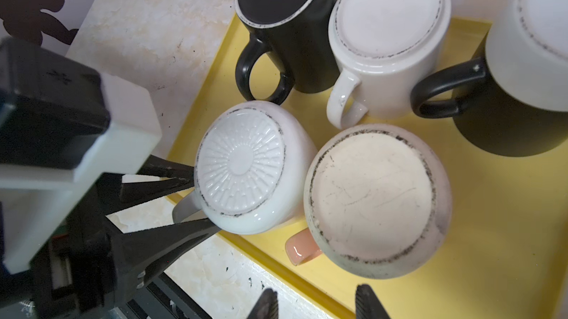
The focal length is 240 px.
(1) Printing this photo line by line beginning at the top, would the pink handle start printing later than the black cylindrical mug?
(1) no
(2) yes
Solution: (2) yes
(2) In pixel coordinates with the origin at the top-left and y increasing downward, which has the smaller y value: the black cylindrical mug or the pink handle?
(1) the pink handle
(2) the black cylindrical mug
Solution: (2) the black cylindrical mug
